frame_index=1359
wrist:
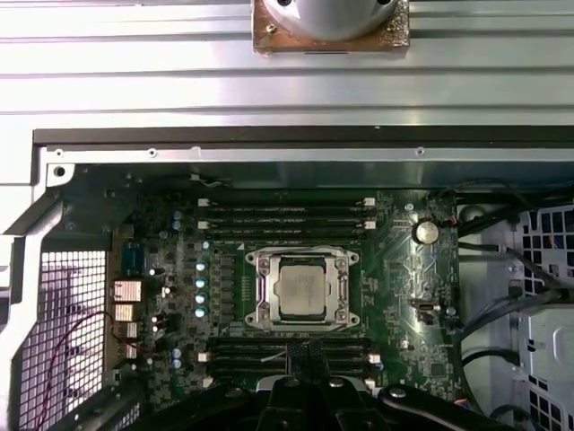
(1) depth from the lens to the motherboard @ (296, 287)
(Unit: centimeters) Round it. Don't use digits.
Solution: Thirty-two centimetres.
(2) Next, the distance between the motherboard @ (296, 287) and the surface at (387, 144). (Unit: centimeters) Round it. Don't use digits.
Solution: Seventeen centimetres.
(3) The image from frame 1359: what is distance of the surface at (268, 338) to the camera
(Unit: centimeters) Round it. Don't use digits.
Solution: Thirty-two centimetres.
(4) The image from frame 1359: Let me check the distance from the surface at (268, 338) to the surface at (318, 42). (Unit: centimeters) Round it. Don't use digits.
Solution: Twenty-nine centimetres.
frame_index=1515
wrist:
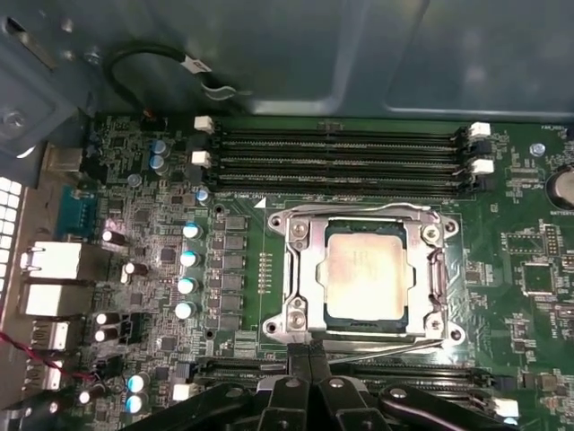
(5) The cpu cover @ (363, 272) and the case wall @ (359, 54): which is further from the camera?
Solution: The cpu cover.
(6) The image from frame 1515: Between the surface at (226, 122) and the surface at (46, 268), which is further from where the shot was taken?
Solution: The surface at (226, 122).
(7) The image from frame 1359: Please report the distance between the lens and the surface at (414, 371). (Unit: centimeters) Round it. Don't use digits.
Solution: Thirty-two centimetres.
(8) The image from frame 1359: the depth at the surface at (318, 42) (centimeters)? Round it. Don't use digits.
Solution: Thirty-five centimetres.
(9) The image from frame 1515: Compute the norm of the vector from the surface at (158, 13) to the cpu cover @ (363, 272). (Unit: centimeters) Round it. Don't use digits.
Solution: Fifteen centimetres.
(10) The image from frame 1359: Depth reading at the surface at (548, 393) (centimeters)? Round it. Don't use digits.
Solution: Twenty-nine centimetres.
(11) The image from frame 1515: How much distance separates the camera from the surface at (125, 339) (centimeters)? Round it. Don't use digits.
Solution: Eighteen centimetres.
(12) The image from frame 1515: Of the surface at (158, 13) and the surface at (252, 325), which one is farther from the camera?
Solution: The surface at (252, 325).
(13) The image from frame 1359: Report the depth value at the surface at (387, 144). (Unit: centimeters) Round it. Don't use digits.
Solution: Eighteen centimetres.
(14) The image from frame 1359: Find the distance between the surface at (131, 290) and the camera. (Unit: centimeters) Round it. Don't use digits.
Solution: Thirty centimetres.
